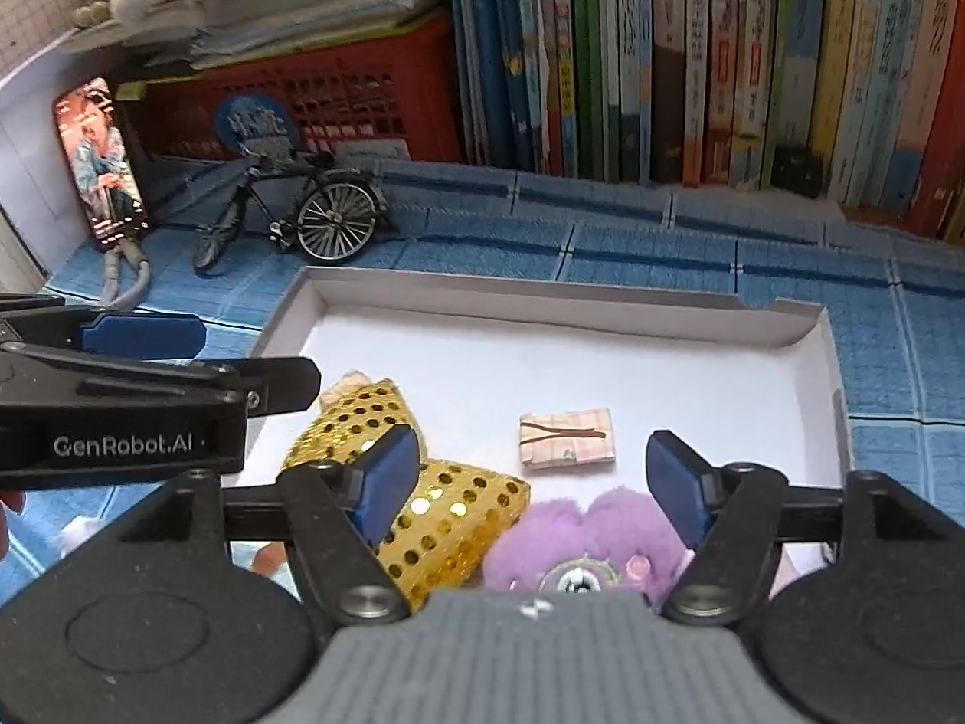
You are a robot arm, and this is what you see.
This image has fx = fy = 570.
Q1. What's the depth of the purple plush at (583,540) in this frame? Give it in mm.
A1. about 197 mm

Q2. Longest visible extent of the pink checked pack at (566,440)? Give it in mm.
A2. about 45 mm

